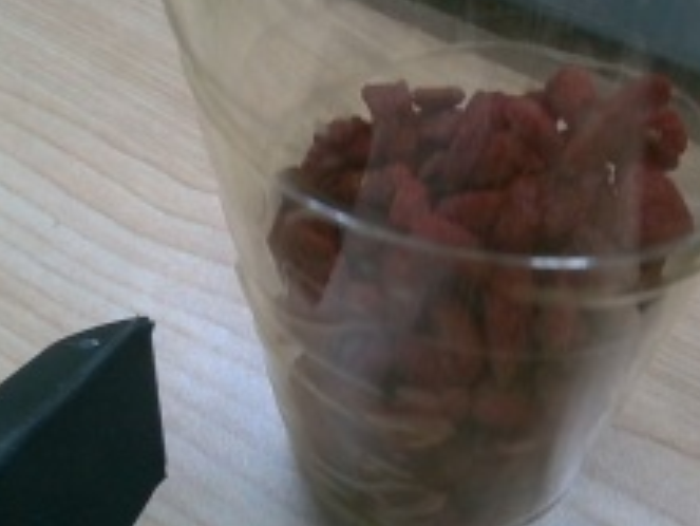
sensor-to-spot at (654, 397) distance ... 13.7 cm
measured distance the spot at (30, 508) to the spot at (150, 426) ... 2.5 cm
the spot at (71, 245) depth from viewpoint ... 16.9 cm
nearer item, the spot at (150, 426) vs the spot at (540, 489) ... the spot at (150, 426)
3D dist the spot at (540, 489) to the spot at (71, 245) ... 12.1 cm
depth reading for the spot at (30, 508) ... 6.5 cm
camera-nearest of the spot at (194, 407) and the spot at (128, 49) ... the spot at (194, 407)
